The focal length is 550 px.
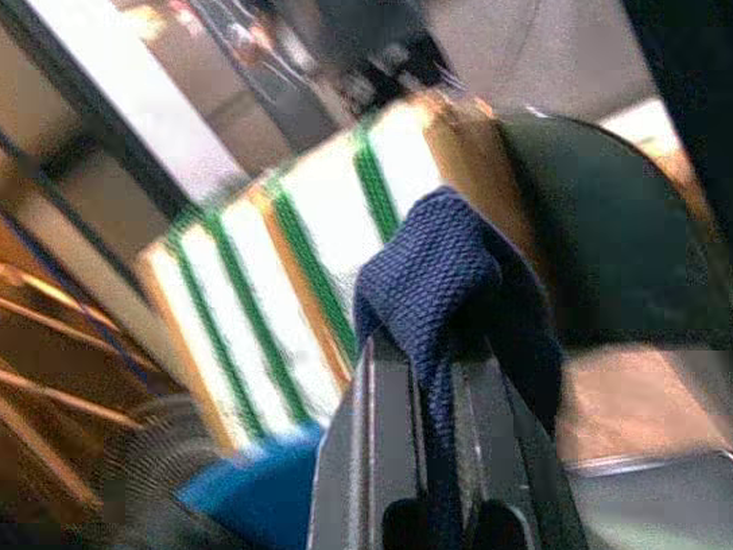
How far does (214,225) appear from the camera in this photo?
0.336 metres

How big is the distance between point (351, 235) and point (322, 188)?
1.20 inches

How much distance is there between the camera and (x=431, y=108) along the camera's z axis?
0.935 ft

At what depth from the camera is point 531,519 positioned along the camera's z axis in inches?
2.58

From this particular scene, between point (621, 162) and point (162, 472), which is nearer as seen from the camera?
point (621, 162)

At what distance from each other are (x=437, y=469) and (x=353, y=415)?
0.014 metres

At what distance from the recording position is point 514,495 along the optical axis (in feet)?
0.219

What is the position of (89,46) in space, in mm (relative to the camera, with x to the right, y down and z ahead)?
(-580, -479, 1109)

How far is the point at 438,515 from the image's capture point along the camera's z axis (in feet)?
0.243

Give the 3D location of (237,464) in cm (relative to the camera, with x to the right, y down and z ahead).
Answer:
(-7.3, 10.7, 31.2)

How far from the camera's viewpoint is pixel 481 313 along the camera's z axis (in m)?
0.090

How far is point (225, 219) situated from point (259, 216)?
0.025m

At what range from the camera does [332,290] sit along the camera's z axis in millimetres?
309

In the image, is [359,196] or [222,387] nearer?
[359,196]

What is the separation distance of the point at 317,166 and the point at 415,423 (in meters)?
0.239

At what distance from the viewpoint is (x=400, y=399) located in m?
0.079

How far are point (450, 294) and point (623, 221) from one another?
0.299 metres

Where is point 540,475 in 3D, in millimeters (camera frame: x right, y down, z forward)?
(22, 26, 71)

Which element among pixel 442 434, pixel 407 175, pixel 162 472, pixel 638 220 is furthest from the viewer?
pixel 162 472

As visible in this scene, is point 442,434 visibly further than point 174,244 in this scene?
No

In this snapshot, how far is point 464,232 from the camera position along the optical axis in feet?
0.291

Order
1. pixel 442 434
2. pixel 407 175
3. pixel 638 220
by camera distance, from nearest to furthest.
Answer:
pixel 442 434
pixel 407 175
pixel 638 220

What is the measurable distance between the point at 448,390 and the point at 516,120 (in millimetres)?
321
